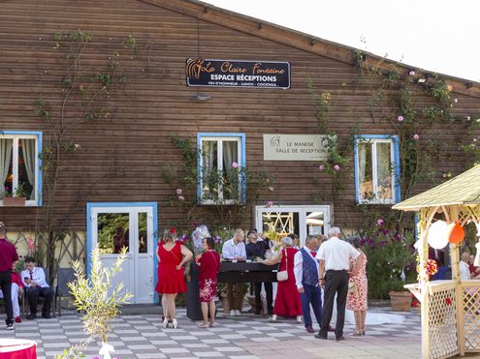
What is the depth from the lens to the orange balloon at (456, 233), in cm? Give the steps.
Edge pixels: (456, 221), (456, 244)
True size across the line of sight ~ 28.1 cm
Apparent size = 244 - 221 = 23 px
Focal length ~ 790 px
Distance = focal length * true size / apparent size = 790 * 28.1 / 23 = 965.2 cm
